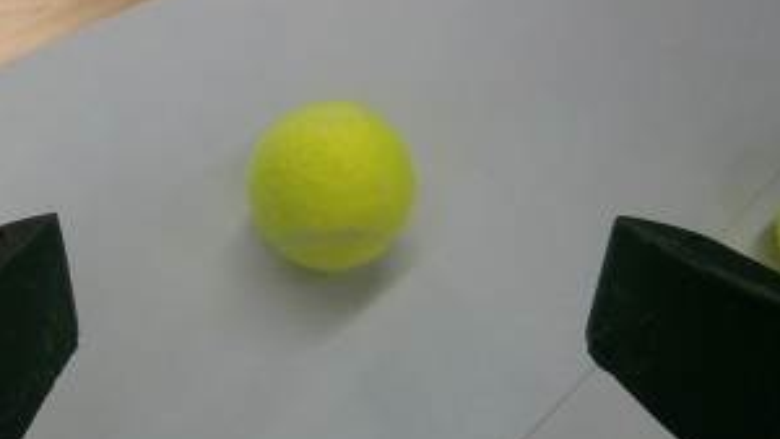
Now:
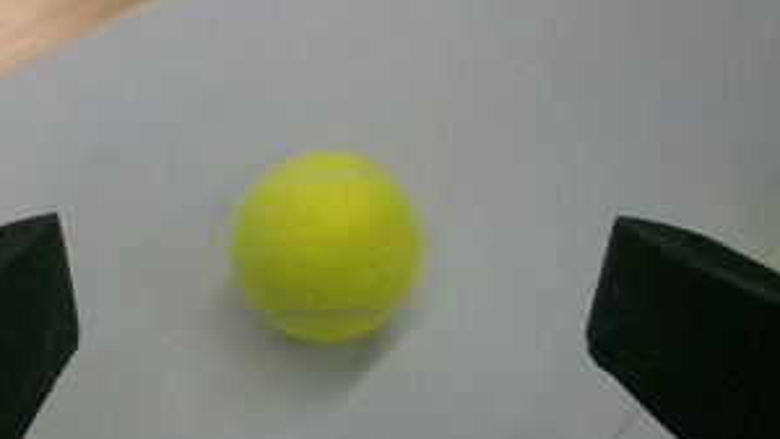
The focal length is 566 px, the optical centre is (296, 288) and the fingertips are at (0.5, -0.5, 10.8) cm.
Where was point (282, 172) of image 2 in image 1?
[296, 116]
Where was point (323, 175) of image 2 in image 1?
[332, 115]
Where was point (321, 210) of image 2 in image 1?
[330, 143]
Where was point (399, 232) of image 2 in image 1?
[397, 167]
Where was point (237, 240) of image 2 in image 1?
[256, 173]
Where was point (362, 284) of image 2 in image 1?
[364, 208]
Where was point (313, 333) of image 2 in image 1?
[321, 261]
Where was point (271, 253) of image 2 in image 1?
[285, 180]
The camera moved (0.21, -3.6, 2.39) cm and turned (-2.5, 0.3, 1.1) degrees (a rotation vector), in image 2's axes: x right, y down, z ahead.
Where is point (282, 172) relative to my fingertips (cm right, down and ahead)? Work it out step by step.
In image 1: (296, 116)
Lens distortion: small
With the camera's turn undone = (296, 116) rotated by (2.5, -0.3, -1.1) degrees = (289, 89)
Disparity in y = 89 - 172 = -83 px
Pixels from centre = 89 - 288 = -199 px
Depth = (focal length * move down - pixels from centre * move ahead) / disparity = (566 * (-3.6) - (-199) * 2.39) / (-83) = (-2037.6 - (-475.61)) / (-83) = -1561.99 / (-83) = 18.8 cm
Right of the camera = (x - centre x) * depth / focal length = (282 - 296) * 18.8 / 566 = -0.5 cm
Down from the camera = (y - centre y) * depth / focal length = (172 - 288) * 18.8 / 566 = -3.9 cm
Offset = (right, down, depth) - fingertips = (-0.5, -3.9, 18.8) - (0.5, -0.5, 10.8) = (-1.0, -3.4, 8.0) cm
If I closed now, would that point be between the fingertips? no
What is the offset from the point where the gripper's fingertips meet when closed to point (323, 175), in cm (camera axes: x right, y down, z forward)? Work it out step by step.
In image 1: (332, 115)
Lens distortion: small
With the camera's turn undone = (332, 115) rotated by (2.5, -0.3, -1.1) degrees = (326, 87)
Disparity in y = 87 - 175 = -88 px
Pixels from centre = 87 - 288 = -201 px
Depth = (focal length * move down - pixels from centre * move ahead) / disparity = (566 * (-3.6) - (-201) * 2.39) / (-88) = (-2037.6 - (-480.39)) / (-88) = -1557.21 / (-88) = 17.7 cm
Right of the camera = (x - centre x) * depth / focal length = (323 - 296) * 17.7 / 566 = 0.8 cm
Down from the camera = (y - centre y) * depth / focal length = (175 - 288) * 17.7 / 566 = -3.5 cm
Offset = (right, down, depth) - fingertips = (0.8, -3.5, 17.7) - (0.5, -0.5, 10.8) = (0.3, -3.0, 6.9) cm
If I closed now, would that point be between the fingertips? no
